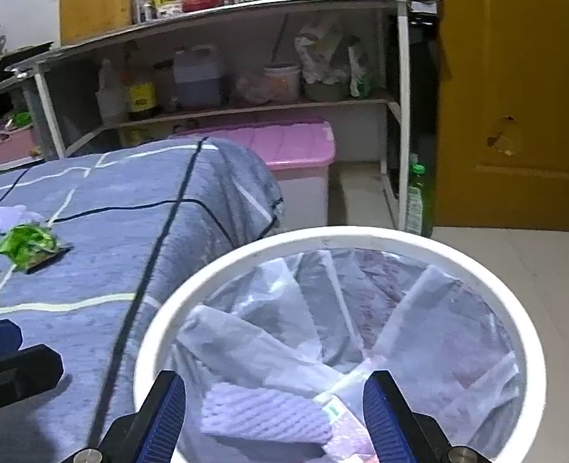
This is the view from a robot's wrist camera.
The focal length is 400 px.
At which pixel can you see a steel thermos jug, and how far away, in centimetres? no steel thermos jug in view
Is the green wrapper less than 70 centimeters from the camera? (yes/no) yes
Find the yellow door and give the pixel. column 538, row 39
